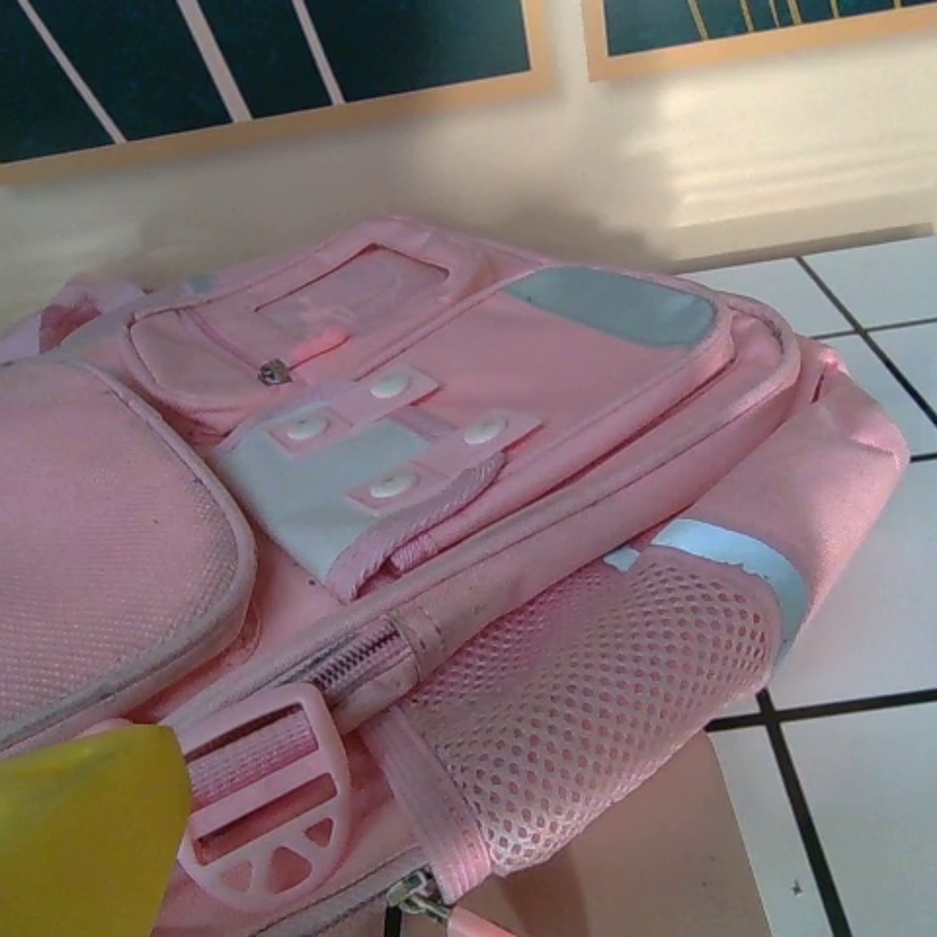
What's the remaining forward stroke to the backpack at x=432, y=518? No need to be exact. Spell it out.
Answer: Eleven centimetres
The pink buckle at x=254, y=873: how far in front of the fingers, along the direction the hand points? No need to be exact. Spell it out.
Answer: Three centimetres
Relative to the hand, does the pink buckle at x=254, y=873 fall on the left or right?
Answer: Left
how far up or down should you move the gripper, in its own frame, to line up on the pink buckle at x=254, y=873? No need to be exact. Spell it out.
Answer: Six centimetres down
How should I move, left or right, to get my gripper in line with the backpack?
Answer: Left
